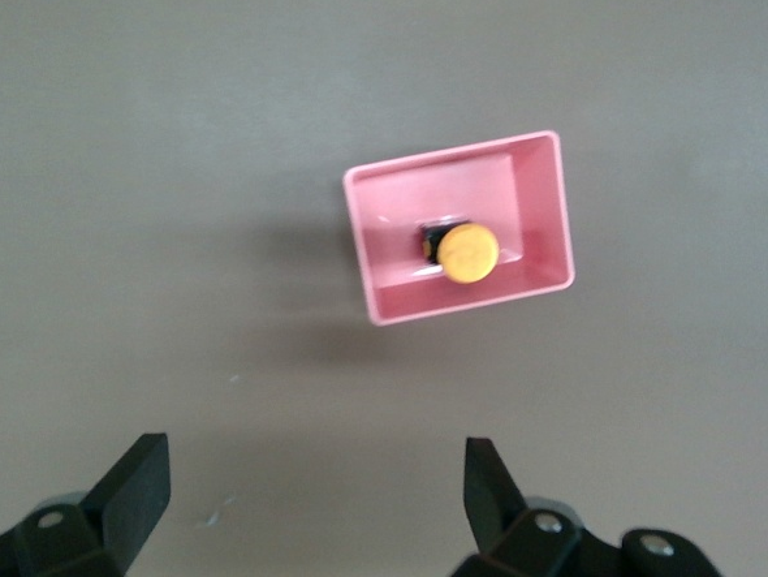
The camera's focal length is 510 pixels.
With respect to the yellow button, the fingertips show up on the left side of the frame.
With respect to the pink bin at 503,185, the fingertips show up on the left side of the frame.
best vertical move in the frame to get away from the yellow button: down
